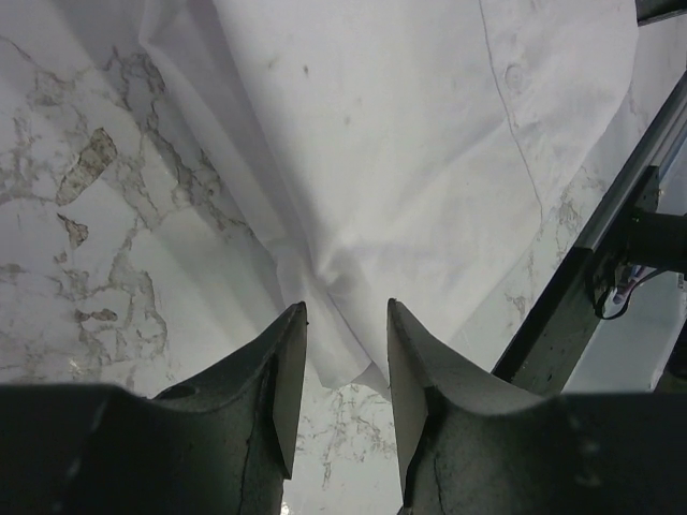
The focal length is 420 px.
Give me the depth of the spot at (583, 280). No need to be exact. About 445 millimetres
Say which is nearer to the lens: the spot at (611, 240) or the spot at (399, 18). The spot at (399, 18)
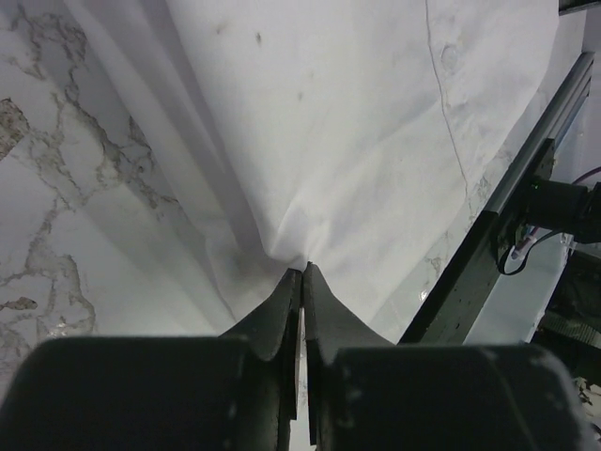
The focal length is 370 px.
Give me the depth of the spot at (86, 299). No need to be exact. About 131 millimetres
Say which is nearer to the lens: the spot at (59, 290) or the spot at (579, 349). The spot at (59, 290)
